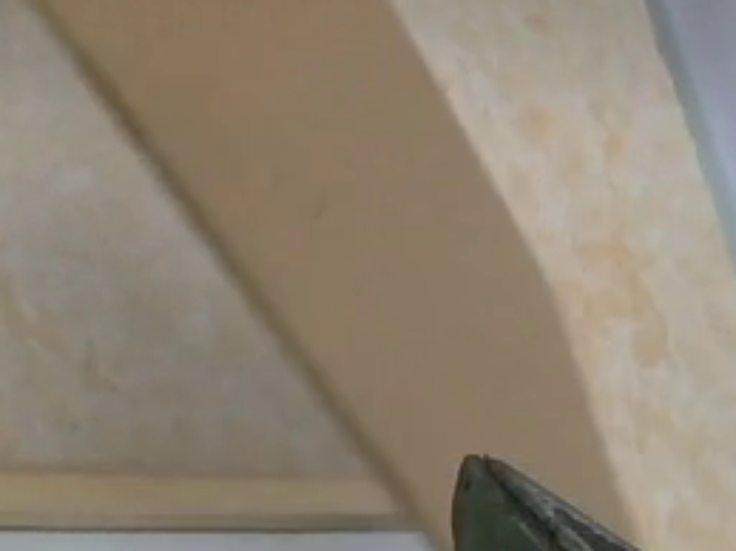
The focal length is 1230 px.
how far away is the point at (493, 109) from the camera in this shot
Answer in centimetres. Approximately 70.5 centimeters.
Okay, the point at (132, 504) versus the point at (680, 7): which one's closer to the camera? The nearer one is the point at (132, 504).
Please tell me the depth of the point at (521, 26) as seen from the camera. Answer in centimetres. I'd say 74.3 centimeters.
